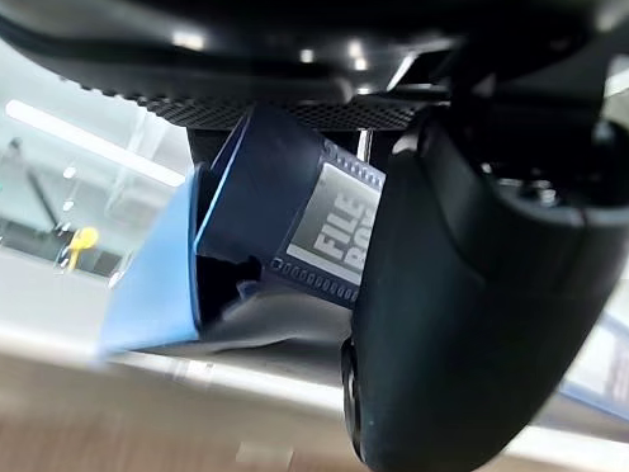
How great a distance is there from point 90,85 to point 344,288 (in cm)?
5.7

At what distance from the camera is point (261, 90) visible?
0.062 m

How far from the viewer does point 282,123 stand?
0.076 metres

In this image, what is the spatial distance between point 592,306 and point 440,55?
39mm

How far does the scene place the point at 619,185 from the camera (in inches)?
1.85

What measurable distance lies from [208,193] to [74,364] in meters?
0.082

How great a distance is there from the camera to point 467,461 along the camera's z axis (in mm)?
64

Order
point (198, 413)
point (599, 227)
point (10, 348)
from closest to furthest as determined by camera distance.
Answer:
point (599, 227)
point (10, 348)
point (198, 413)

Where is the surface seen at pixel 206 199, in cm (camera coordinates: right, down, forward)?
(-2.3, -0.8, 7.8)

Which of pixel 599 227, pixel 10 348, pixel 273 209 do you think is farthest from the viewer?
pixel 10 348

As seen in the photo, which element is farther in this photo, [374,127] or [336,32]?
[374,127]

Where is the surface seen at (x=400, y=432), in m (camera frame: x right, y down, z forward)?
(0.014, 0.033, 0.064)

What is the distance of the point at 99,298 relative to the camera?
0.453 ft

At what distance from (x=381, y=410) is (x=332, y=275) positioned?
0.081 feet

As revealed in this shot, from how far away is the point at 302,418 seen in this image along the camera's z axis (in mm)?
141

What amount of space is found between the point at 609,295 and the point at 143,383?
127mm

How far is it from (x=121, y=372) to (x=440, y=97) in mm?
121

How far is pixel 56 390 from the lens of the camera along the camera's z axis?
0.124 meters

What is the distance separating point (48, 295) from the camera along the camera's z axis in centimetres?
13.0

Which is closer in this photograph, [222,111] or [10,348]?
[222,111]

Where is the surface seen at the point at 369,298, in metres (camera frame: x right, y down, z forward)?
(0.009, 0.010, 0.064)

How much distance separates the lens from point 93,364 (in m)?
0.119

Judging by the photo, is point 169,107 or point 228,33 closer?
point 228,33
